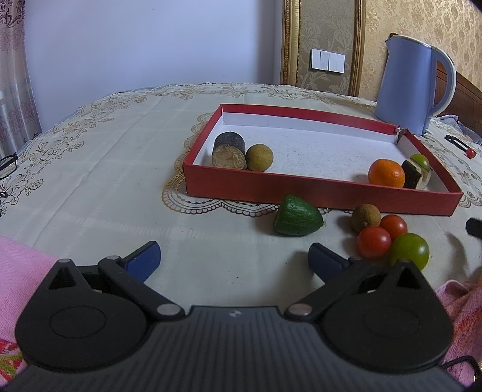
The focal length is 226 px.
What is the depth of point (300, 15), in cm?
67.5
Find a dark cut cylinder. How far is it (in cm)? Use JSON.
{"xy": [229, 149], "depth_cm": 21.2}
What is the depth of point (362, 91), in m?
0.912
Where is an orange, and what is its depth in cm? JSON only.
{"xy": [386, 173], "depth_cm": 19.1}
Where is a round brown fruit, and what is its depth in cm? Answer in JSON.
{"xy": [259, 157], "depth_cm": 22.0}
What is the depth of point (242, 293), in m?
0.128
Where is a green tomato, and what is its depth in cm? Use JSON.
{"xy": [410, 251], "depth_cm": 11.7}
